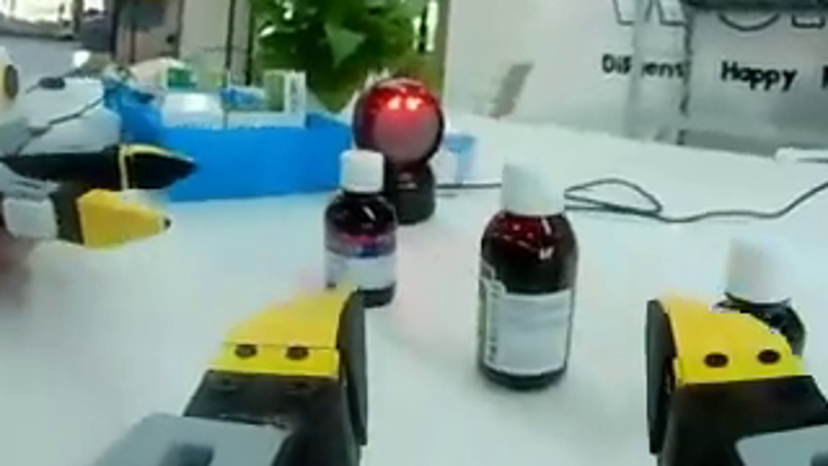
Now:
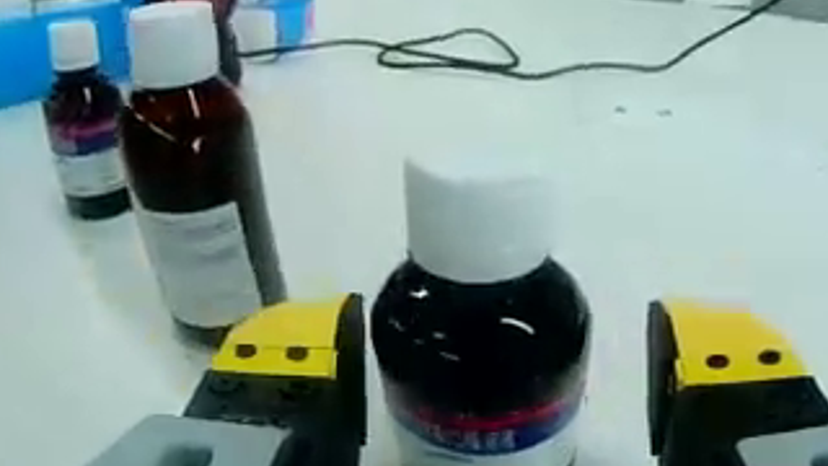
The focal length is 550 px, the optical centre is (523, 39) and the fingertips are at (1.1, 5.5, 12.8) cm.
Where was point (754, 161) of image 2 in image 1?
out of view
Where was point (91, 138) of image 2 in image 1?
[373, 247]
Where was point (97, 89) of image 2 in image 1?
[373, 210]
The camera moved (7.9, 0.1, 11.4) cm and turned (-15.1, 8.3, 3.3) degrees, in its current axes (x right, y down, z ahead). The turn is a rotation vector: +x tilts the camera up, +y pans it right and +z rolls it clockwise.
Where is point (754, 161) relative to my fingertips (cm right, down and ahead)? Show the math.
Match in image 1: out of view, so can't triangulate
Depth ≈ 31.8 cm
Right of the camera ≈ 14.5 cm
Down from the camera ≈ 7.6 cm
Offset = (right, down, depth) - fingertips = (14.5, 7.6, 31.8) - (1.1, 5.5, 12.8) = (13.4, 2.1, 19.0) cm
Between the fingers? no
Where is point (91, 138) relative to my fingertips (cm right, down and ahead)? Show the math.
Match in image 1: (373, 247)
Lens distortion: too large to triangulate
Depth ≈ 20.4 cm
Right of the camera ≈ -21.1 cm
Down from the camera ≈ 4.8 cm
Offset = (right, down, depth) - fingertips = (-21.1, 4.8, 20.4) - (1.1, 5.5, 12.8) = (-22.2, -0.7, 7.6) cm
Between the fingers? no
